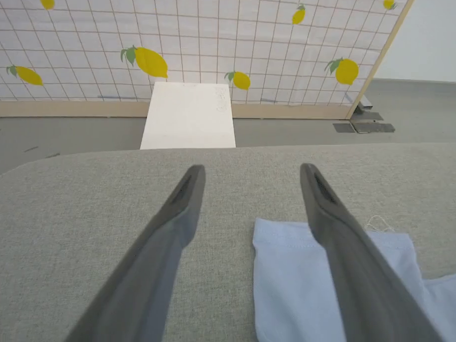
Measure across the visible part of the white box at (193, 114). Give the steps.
Physical size: about 20.7 cm
Endpoints: (147, 115), (231, 114)
Size in pixels = sqrt((231 - 147)^2 + (115 - 114)^2) = 84 px
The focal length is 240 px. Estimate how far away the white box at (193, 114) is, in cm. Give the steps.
Depth = focal length * physical size / size in pixels = 240 * 20.7 / 84 = 59.1 cm
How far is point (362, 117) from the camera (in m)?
0.88
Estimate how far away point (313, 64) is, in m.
0.69
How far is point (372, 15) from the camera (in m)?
0.60
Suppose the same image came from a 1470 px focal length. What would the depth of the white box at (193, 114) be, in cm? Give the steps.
Depth = focal length * physical size / size in pixels = 1470 * 20.7 / 84 = 362.2 cm
